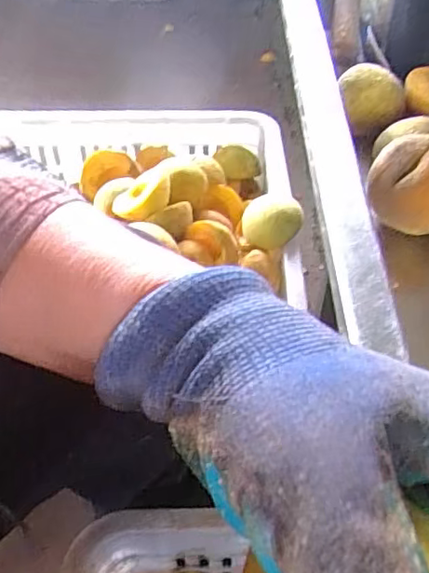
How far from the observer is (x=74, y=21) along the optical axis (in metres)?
1.637

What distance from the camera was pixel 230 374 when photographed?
13.7 centimetres

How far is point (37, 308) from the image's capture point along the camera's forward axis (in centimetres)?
17.8

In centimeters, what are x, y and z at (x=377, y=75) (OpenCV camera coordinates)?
(13.1, -16.8, 46.6)

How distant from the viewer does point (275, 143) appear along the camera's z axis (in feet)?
2.419

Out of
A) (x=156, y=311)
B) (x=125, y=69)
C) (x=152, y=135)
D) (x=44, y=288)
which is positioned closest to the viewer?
(x=156, y=311)

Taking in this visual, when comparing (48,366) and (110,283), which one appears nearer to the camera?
(110,283)

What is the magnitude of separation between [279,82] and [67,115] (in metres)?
0.776

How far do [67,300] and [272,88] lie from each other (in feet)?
4.444

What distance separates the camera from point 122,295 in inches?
6.41

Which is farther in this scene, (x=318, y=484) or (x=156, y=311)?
(x=156, y=311)

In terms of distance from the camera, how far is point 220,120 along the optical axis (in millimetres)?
729

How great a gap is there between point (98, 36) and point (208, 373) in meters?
1.709

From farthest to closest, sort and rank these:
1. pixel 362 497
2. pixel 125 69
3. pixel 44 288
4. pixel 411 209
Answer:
pixel 125 69, pixel 411 209, pixel 44 288, pixel 362 497

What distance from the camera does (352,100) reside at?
46.3 cm

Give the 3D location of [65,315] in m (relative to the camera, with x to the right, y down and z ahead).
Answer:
(-0.044, 0.009, 0.174)

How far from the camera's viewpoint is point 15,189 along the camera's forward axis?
187 mm

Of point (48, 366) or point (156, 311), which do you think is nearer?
point (156, 311)

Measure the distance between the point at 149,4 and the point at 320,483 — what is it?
1708 mm

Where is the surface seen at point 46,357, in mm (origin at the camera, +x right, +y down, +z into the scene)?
(-56, 24, 196)

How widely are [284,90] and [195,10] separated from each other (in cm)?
42.0

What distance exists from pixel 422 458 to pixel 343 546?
0.092ft

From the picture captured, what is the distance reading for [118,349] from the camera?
158mm
